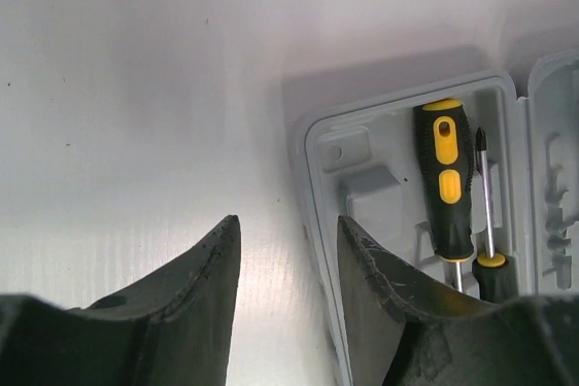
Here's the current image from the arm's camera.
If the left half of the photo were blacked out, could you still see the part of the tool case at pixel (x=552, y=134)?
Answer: Yes
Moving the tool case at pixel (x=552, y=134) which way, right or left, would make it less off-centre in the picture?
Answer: Left
